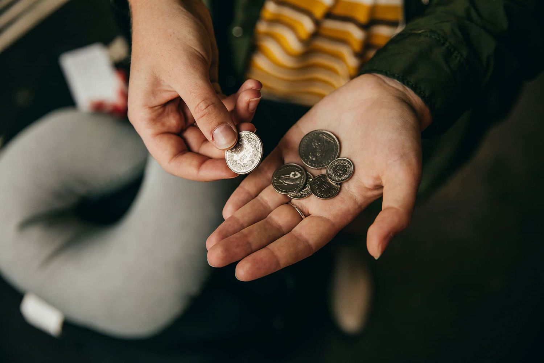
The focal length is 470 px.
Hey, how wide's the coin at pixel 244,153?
Somewhere near 27 mm.
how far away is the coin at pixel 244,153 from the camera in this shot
Maybe 300 mm.
